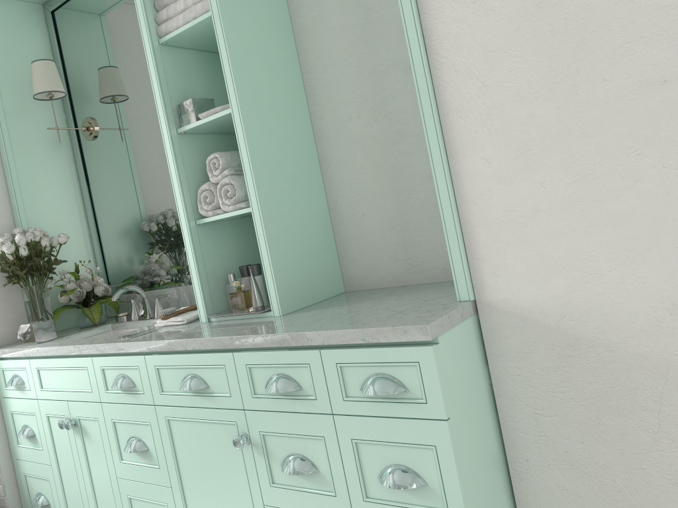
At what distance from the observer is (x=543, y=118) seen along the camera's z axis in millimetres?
1658

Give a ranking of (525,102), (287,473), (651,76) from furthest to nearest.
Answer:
(287,473) → (525,102) → (651,76)

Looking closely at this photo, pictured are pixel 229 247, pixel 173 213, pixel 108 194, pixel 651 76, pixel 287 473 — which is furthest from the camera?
pixel 108 194

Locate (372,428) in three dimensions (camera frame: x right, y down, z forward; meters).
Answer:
(0.10, 0.61, 1.78)

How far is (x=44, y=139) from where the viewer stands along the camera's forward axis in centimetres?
367

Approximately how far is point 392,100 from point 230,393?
4.31 feet

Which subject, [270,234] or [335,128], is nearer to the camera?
[270,234]

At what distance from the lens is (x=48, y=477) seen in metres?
3.07

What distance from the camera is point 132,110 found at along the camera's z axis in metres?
3.41

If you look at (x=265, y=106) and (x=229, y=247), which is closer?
(x=265, y=106)

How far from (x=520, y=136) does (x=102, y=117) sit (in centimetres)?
276

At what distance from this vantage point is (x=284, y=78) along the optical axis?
2558 mm

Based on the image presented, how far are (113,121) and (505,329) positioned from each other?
8.91 feet

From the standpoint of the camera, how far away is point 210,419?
2220 millimetres

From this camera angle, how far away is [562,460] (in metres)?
1.76

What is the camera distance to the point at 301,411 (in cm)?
194

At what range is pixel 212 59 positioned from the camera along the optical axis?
2.86 metres

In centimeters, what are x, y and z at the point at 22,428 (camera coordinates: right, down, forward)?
(-170, 107, 314)

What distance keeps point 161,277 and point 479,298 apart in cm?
217

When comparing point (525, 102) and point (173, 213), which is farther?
point (173, 213)

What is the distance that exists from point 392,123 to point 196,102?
0.86m

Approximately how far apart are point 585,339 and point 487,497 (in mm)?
553

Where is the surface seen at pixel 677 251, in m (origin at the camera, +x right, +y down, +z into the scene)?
(0.87, 0.06, 1.51)
